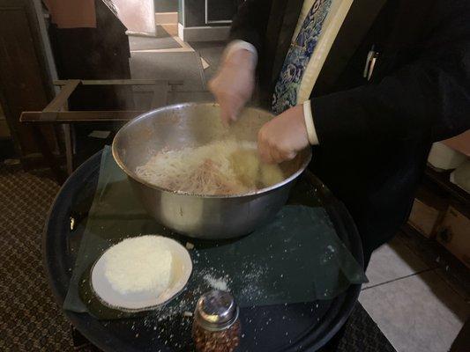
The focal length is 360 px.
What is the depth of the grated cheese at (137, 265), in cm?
82.0
